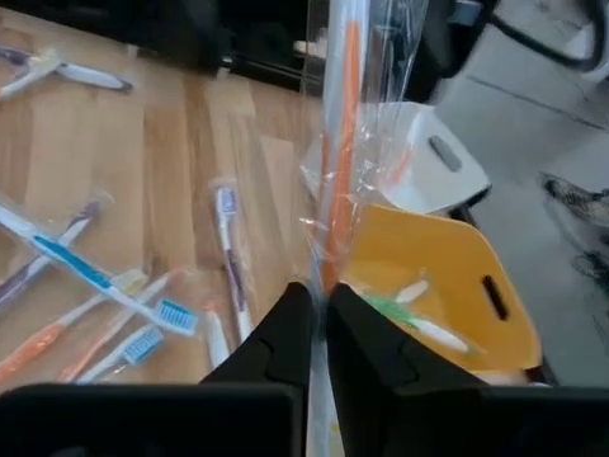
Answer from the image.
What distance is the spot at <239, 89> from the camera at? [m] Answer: 0.51
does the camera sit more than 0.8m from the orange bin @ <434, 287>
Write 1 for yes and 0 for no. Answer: 0
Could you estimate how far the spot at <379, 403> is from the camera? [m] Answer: 0.06
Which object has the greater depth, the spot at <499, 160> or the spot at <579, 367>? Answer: spot at <499, 160>
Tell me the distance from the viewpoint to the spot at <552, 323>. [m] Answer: 2.14
